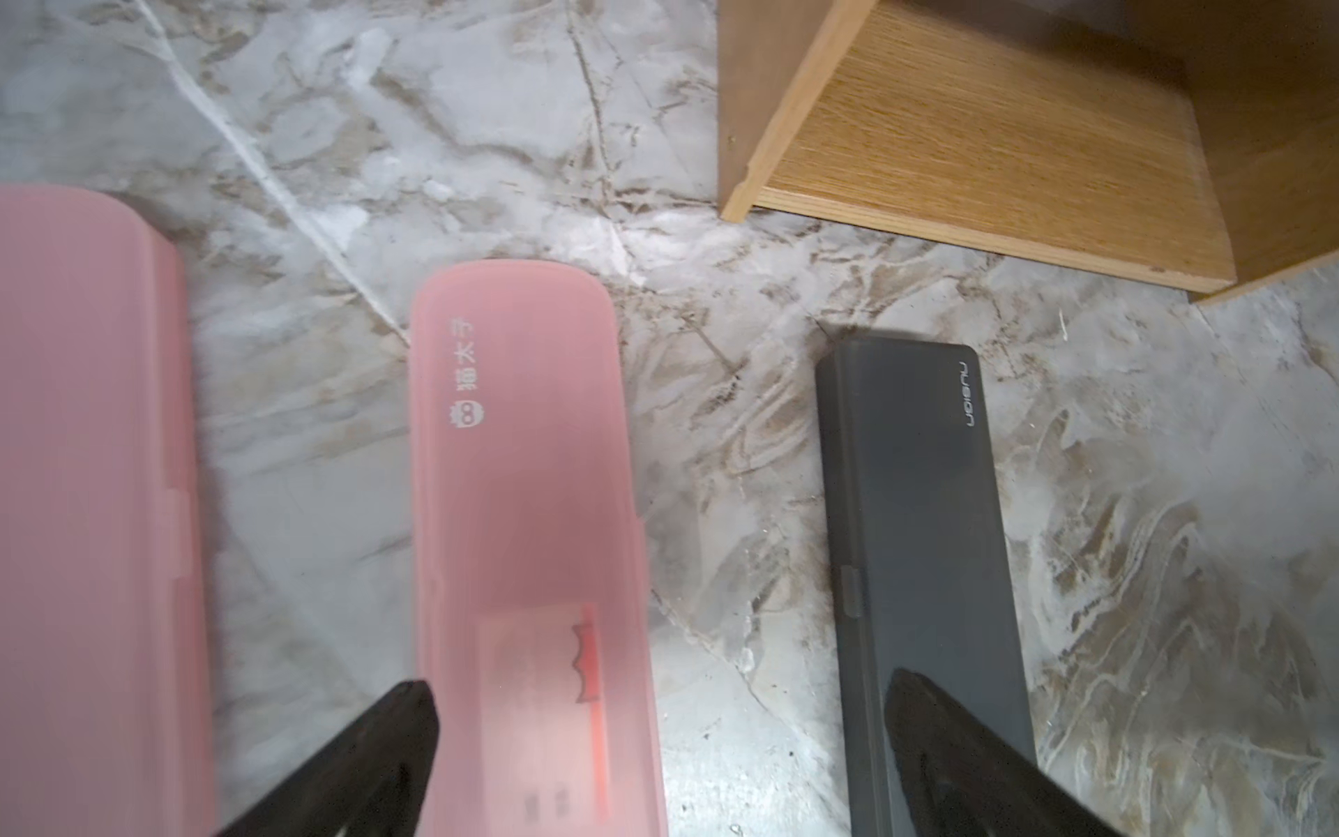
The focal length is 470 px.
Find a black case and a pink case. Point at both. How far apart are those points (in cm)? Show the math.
Black case: at (923, 594), depth ≈ 18.2 cm
Pink case: at (527, 527), depth ≈ 15.9 cm
Difference in the image plane ≈ 14.9 cm
Depth difference = 18.2 - 15.9 = 2.3 cm
Distance = √(difference in the image plane² + depth difference²) = √(14.9² + 2.3²) = 15.1 cm
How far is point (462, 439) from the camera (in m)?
0.16
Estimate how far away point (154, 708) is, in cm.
13.5
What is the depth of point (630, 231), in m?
0.21
